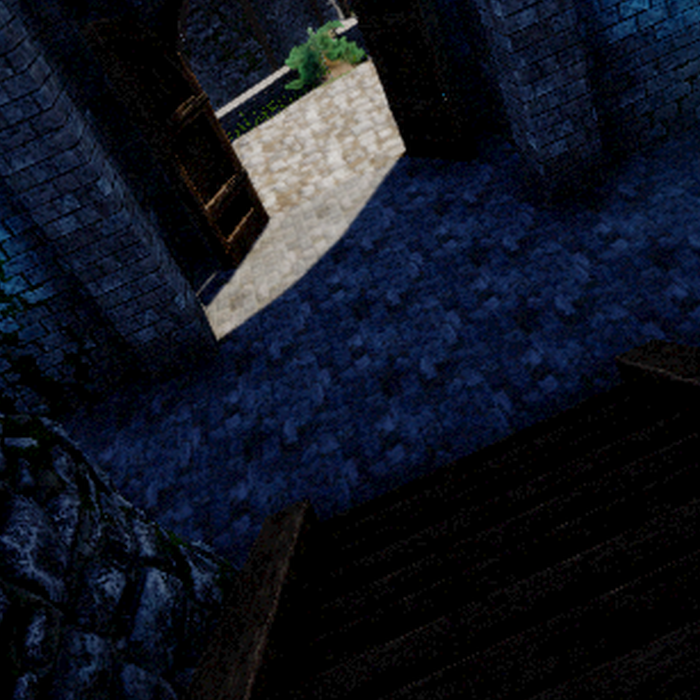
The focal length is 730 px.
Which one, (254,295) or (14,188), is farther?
(254,295)

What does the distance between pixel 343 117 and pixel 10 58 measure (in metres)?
7.96

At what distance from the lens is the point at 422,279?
27.9 ft

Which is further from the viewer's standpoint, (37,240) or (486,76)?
(486,76)

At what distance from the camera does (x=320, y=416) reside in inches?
288

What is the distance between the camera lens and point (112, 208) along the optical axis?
778 cm

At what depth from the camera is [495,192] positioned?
942 centimetres

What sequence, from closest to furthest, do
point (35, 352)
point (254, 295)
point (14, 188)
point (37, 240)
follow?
1. point (14, 188)
2. point (37, 240)
3. point (35, 352)
4. point (254, 295)

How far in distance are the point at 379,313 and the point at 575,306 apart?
7.46 ft

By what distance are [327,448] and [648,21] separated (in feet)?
19.5

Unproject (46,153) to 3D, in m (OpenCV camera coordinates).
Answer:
(-2.91, -1.91, 7.38)

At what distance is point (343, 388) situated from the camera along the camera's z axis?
7.52m

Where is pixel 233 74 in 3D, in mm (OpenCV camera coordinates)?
(-4691, -11424, 30730)

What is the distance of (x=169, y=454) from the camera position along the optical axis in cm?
783

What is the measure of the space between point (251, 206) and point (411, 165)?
2.49 m

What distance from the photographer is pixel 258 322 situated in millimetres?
9217

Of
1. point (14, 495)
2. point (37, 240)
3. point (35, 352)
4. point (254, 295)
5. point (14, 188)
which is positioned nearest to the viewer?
point (14, 495)

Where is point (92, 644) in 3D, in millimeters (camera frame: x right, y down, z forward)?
(-1065, 1234, 3178)

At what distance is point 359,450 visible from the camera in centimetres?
672

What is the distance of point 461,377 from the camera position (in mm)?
6918

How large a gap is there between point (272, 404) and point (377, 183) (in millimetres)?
4671

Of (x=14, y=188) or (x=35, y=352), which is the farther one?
(x=35, y=352)

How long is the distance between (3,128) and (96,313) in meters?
2.27
